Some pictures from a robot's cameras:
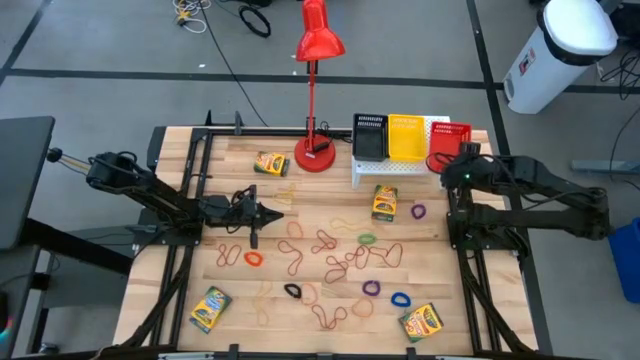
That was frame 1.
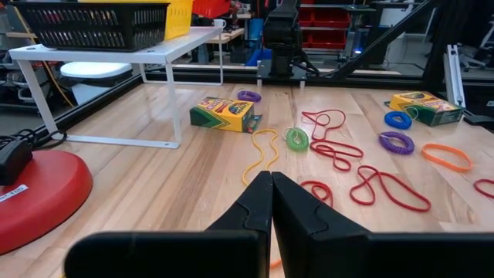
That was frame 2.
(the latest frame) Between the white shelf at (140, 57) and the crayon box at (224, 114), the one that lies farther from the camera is the crayon box.
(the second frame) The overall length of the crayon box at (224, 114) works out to 11.1 centimeters.
